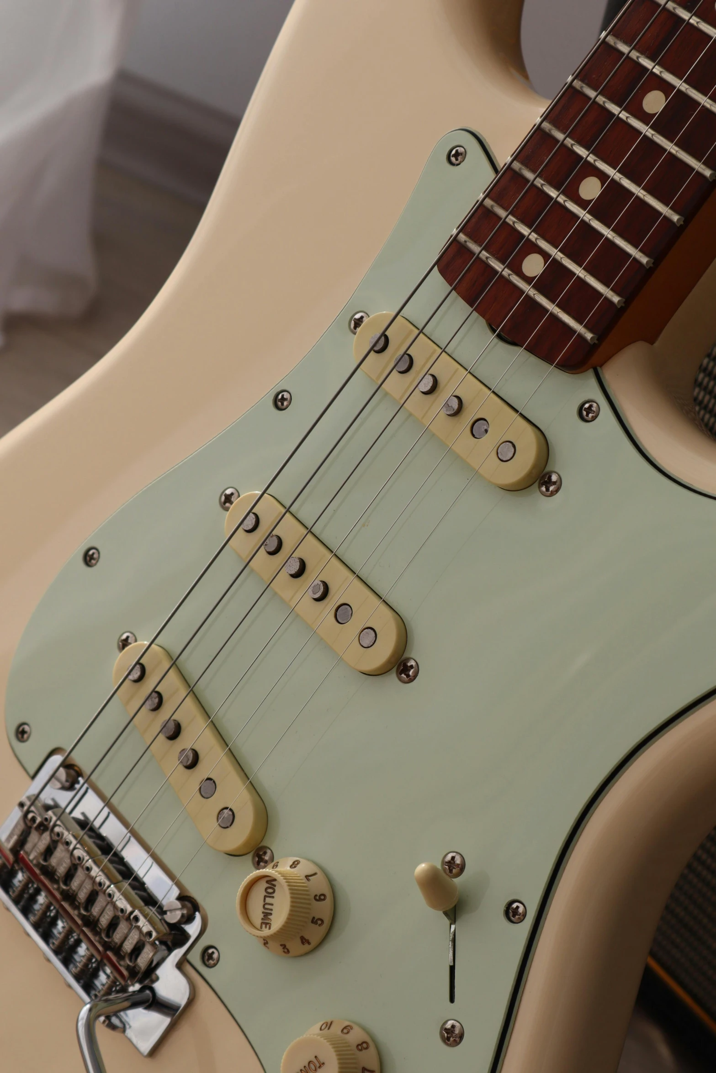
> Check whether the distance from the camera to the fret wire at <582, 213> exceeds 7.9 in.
yes
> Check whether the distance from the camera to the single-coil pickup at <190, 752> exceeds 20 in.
no
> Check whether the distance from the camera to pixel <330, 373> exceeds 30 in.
no
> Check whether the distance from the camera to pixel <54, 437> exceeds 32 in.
no
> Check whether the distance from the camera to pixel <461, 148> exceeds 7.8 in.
yes
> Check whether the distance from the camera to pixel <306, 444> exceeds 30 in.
no
